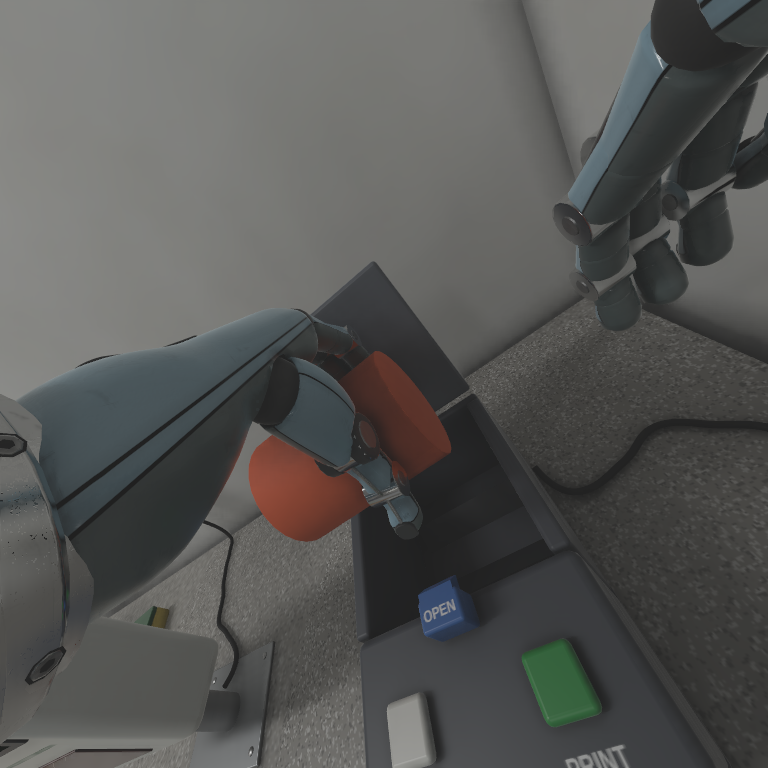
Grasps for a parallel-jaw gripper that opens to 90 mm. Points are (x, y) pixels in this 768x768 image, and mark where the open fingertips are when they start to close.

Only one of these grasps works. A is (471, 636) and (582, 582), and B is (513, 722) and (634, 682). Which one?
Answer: B

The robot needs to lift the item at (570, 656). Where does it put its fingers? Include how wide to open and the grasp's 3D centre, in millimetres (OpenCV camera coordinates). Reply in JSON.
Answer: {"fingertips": [[514, 699], [612, 663]], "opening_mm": 46, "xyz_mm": [77, 130, 133]}

